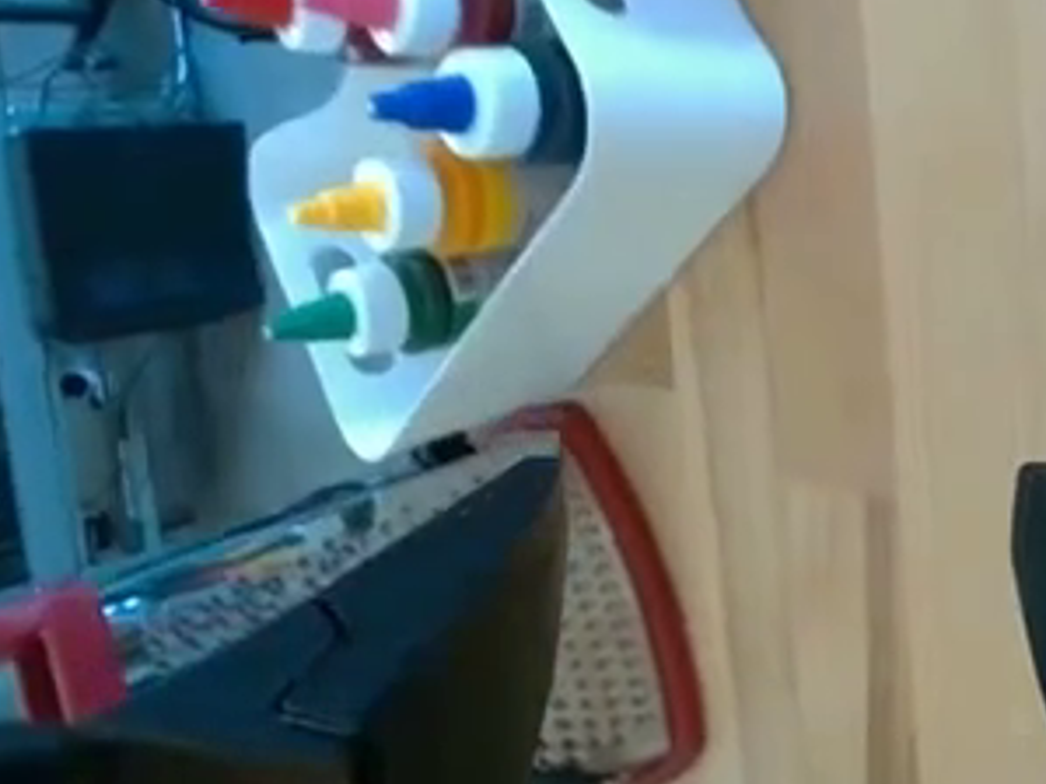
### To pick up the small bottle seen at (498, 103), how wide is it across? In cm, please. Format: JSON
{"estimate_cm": 2.8}

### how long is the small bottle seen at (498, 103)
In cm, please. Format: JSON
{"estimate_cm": 5.2}

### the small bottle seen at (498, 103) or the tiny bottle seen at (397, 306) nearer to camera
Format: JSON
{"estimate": "small bottle"}

